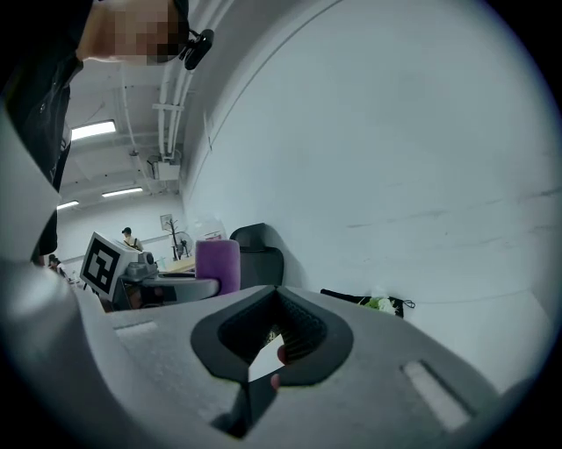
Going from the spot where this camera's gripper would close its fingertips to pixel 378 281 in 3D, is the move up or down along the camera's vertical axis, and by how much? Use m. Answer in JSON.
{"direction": "down", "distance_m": 0.163}

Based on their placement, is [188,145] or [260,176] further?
[188,145]

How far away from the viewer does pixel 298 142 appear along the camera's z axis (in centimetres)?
53.5

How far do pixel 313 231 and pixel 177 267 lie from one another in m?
2.333

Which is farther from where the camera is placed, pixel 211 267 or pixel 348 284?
pixel 348 284

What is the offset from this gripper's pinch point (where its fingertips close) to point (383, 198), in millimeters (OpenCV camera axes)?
(348, -131, 247)

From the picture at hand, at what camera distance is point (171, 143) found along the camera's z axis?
1.642 m

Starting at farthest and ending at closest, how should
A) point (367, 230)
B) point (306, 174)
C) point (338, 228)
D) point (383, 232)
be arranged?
point (306, 174)
point (338, 228)
point (367, 230)
point (383, 232)

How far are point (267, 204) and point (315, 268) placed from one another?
1.452 feet

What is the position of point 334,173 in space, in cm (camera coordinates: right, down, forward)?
(21.6, -18.7, 45.7)

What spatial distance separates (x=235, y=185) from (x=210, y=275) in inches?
37.09

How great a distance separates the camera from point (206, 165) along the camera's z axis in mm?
1451

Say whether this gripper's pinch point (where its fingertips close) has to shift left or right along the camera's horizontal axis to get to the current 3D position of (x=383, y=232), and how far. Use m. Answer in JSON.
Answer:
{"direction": "right", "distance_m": 0.362}

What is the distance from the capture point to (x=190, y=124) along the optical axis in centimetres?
189.3

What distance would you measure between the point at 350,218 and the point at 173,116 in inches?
84.89

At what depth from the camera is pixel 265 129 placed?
659 mm

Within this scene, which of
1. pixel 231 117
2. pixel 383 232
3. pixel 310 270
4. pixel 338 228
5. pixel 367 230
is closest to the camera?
pixel 383 232

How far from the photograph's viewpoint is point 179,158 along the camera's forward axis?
2.407m

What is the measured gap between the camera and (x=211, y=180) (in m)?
1.410

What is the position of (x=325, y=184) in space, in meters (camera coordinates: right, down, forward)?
(0.192, -0.151, 0.493)

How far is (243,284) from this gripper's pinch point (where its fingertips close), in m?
0.900

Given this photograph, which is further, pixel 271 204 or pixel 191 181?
pixel 191 181

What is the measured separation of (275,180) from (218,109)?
118.9 cm

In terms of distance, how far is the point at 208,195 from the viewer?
154.2 cm

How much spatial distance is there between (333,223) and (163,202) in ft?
16.323

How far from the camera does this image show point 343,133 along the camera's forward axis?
39.0cm

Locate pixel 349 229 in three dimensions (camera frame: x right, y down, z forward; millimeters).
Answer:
(271, 24, 460)
